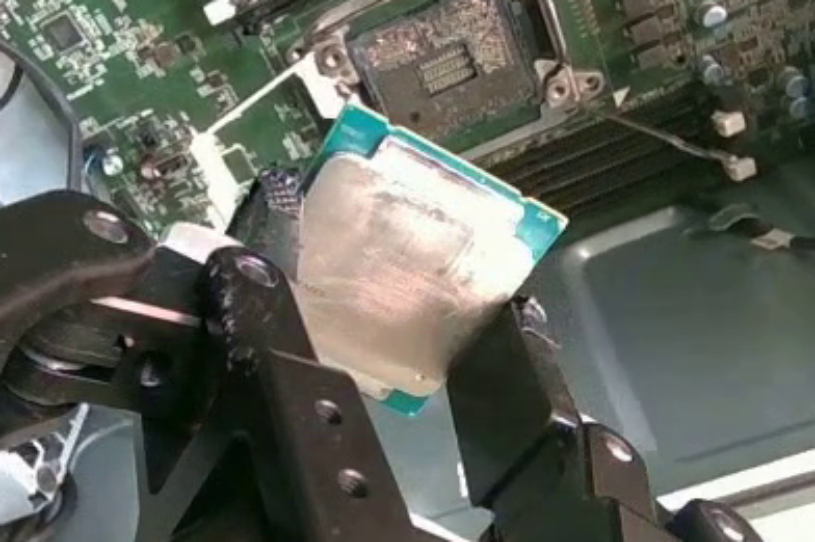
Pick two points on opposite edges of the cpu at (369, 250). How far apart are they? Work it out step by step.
Actual size: about 3.9 cm
Edges: (300, 212), (487, 315)
Size in pixels = sqrt((487 - 300)^2 + (315 - 212)^2) = 213 px
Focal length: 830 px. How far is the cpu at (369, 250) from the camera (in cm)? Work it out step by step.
Depth = focal length * actual size / size in pixels = 830 * 3.9 / 213 = 15.2 cm
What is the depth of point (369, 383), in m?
0.159
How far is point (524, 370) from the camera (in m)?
0.136
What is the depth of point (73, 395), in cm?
10.2
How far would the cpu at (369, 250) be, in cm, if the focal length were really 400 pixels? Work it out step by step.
Depth = focal length * actual size / size in pixels = 400 * 3.9 / 213 = 7.3 cm
